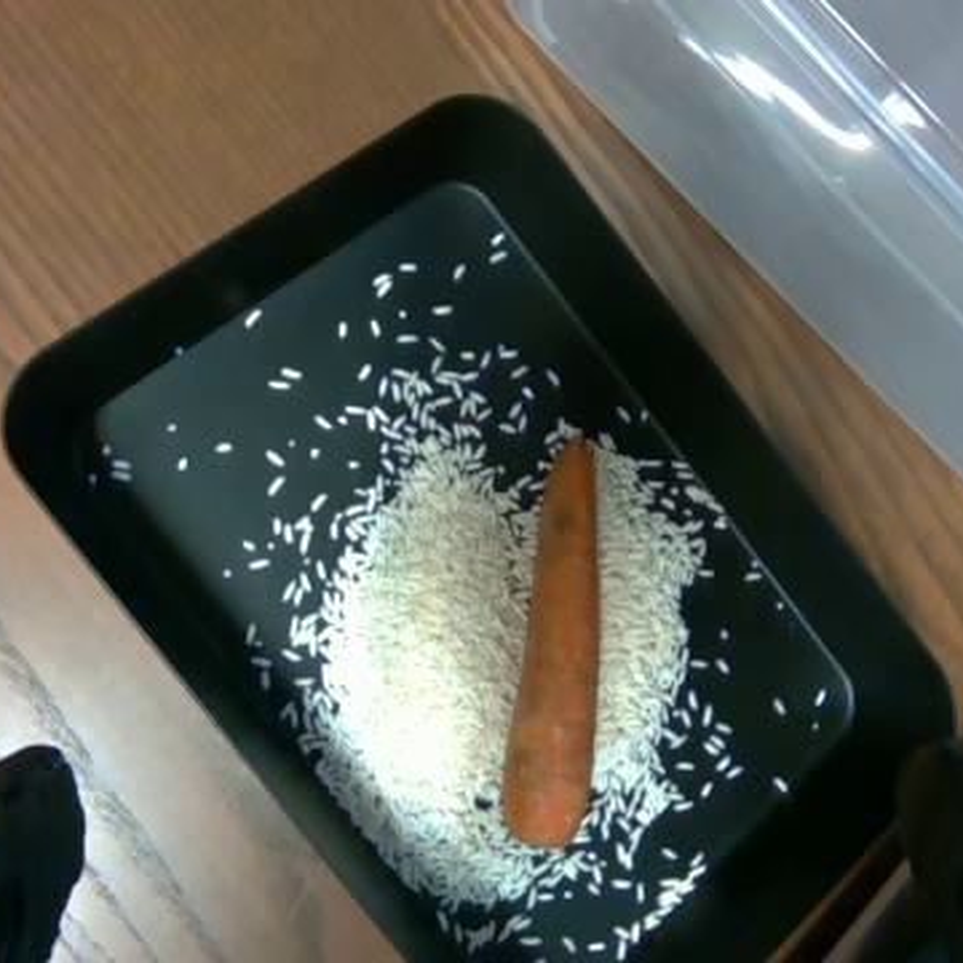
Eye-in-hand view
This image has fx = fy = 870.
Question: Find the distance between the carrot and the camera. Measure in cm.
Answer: 26.2 centimeters

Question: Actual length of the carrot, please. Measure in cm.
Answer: 13.0 centimeters

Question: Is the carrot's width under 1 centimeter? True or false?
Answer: false

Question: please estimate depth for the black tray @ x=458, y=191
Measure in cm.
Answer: 30.6 centimeters

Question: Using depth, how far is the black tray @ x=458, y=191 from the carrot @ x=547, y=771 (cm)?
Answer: 19.7 centimeters

